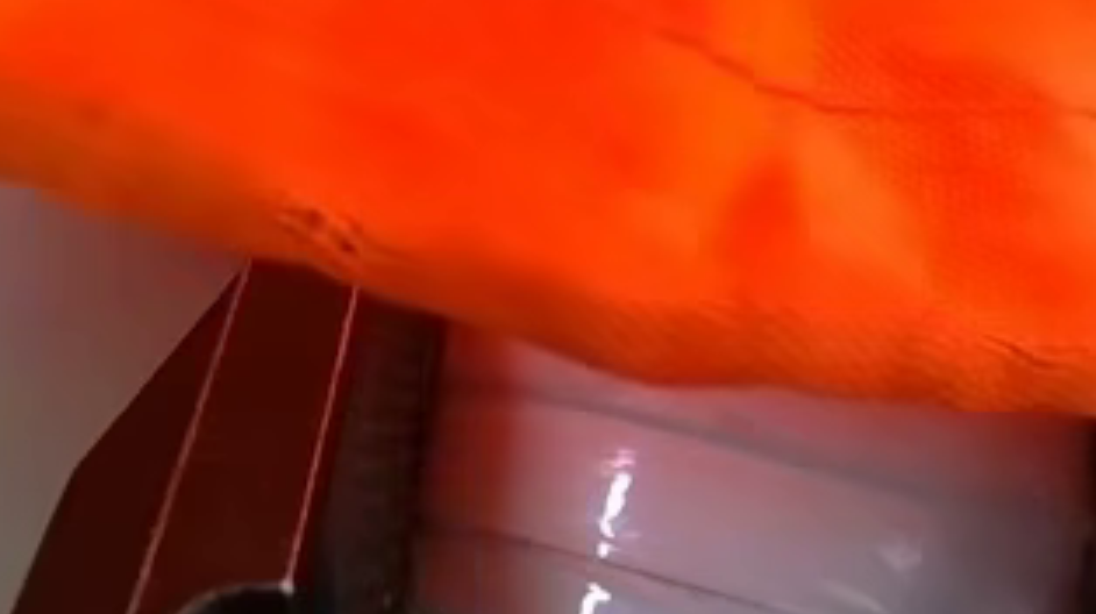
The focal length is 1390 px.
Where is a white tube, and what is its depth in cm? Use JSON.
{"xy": [755, 532], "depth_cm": 6.8}
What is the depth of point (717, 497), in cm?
6.8
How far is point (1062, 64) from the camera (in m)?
0.068
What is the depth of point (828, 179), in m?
0.062
